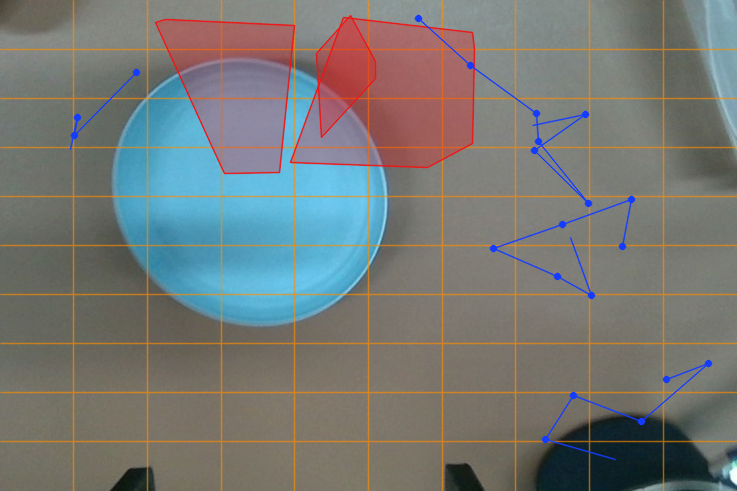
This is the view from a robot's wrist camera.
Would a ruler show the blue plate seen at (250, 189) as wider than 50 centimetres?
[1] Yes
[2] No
2

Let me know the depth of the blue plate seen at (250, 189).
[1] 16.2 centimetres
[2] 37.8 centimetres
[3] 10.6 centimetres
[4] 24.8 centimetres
2

